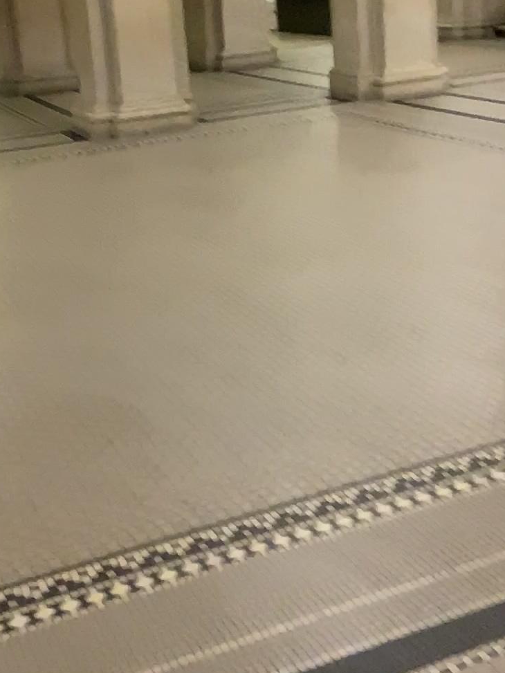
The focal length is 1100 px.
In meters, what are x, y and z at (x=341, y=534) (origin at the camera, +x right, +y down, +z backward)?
(0.23, 0.52, -2.96)

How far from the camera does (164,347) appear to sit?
4.35m

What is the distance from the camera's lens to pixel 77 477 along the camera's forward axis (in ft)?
11.1

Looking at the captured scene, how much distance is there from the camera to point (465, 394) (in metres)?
3.74

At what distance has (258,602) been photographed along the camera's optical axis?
2.70 m

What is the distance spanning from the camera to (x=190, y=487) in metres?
3.28

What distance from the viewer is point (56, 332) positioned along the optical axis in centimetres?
460

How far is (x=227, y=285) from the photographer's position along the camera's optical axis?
500 centimetres

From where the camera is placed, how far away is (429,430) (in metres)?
3.51

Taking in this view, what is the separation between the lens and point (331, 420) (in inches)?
143
